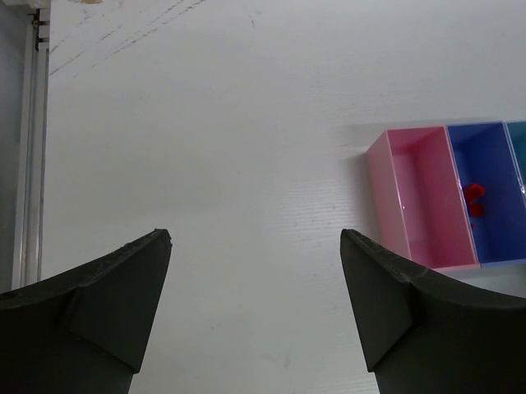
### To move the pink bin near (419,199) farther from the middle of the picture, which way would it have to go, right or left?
Right.

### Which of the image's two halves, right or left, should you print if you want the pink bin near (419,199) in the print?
Right.

